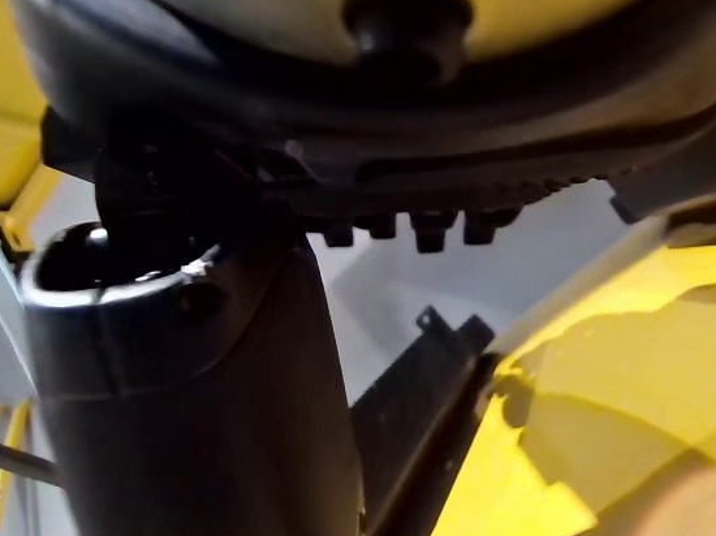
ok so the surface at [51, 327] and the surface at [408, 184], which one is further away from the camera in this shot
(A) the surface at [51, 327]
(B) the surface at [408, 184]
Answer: (B) the surface at [408, 184]
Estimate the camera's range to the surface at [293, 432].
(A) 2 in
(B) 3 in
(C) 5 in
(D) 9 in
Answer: (A) 2 in
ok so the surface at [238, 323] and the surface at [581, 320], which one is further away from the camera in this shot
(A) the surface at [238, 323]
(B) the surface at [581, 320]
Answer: (B) the surface at [581, 320]
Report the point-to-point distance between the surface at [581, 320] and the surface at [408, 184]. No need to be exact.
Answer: 3 in
